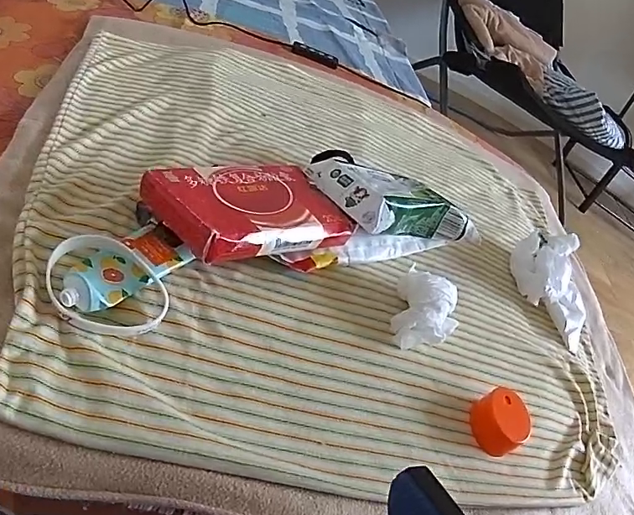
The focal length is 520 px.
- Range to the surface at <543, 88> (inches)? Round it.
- Close to 48 in.
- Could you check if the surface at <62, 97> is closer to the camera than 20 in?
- yes
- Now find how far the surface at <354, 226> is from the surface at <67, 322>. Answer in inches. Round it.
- Looks like 8 in.
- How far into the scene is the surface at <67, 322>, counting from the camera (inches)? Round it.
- It's about 10 in away.
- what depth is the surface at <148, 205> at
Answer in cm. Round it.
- The surface at <148, 205> sits about 30 cm away.
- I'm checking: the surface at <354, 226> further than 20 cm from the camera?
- yes
